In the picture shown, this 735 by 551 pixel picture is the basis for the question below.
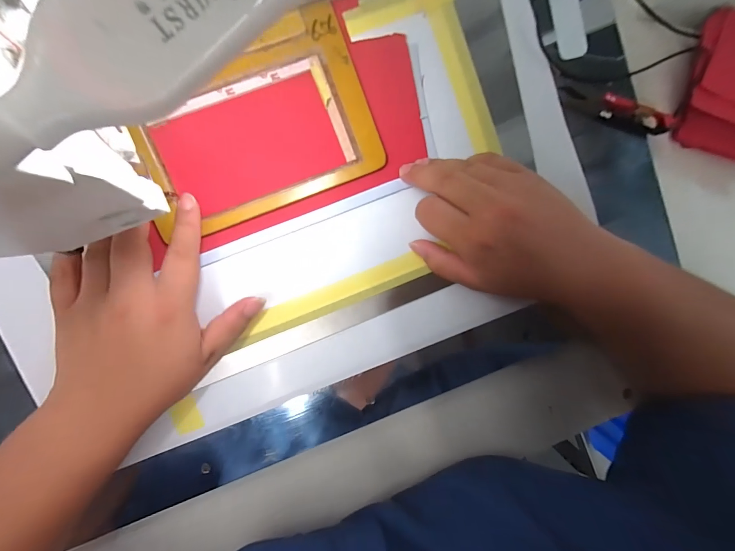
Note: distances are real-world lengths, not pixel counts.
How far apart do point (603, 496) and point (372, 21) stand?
401 millimetres

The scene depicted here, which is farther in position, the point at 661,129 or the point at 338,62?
the point at 661,129

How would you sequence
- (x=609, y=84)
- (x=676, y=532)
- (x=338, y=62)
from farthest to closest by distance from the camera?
(x=609, y=84) → (x=338, y=62) → (x=676, y=532)

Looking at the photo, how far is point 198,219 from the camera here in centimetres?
24.5

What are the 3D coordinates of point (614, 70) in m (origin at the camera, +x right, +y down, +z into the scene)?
(0.225, -0.187, 0.283)

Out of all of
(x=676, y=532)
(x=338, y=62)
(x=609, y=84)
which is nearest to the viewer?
(x=676, y=532)

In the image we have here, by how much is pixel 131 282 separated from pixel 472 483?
11.92 inches

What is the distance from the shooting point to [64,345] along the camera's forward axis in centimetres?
21.4

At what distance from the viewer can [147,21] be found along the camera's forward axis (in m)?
0.07

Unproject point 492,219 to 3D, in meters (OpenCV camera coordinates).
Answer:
(0.083, -0.037, 0.207)

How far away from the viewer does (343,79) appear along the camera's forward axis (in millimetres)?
256

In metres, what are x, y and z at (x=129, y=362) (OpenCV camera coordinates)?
(-0.158, 0.058, 0.207)

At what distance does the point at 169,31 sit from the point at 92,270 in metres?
0.21

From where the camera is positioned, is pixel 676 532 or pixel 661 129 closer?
pixel 676 532

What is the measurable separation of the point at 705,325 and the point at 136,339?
45.4 centimetres

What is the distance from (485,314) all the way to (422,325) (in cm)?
5.9

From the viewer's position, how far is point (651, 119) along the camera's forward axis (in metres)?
0.28

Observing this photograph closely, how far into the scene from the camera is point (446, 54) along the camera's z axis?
0.873 ft

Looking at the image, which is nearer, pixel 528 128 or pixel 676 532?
pixel 676 532

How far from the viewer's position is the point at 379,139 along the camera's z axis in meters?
0.27

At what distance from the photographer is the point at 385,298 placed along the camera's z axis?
32.8cm

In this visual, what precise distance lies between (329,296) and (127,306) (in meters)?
0.15

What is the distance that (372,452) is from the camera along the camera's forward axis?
0.994 feet
